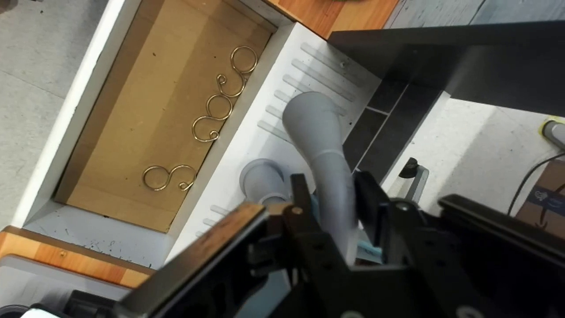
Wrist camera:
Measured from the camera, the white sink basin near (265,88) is 340 millimetres away.
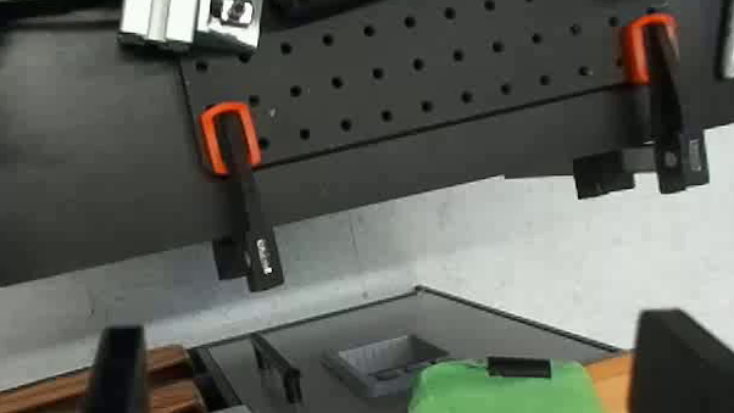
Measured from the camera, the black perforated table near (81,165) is 505 millimetres away.
